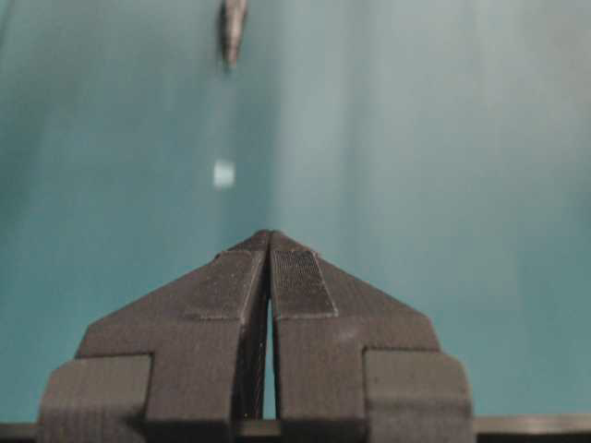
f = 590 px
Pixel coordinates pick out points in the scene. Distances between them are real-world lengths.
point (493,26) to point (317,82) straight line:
15.2cm
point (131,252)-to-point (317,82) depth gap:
6.4cm
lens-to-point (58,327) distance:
32.2cm
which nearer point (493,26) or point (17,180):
point (17,180)
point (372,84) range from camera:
41.2cm
